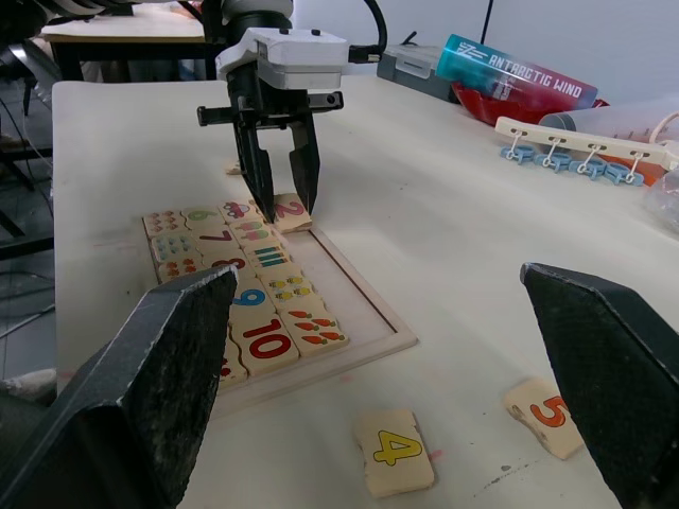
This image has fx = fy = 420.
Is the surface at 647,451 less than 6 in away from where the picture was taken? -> yes
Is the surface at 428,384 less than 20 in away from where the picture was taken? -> yes
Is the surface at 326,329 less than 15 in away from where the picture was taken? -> yes
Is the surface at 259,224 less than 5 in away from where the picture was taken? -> no
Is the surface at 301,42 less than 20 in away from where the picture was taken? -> yes
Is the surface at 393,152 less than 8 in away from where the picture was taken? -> no
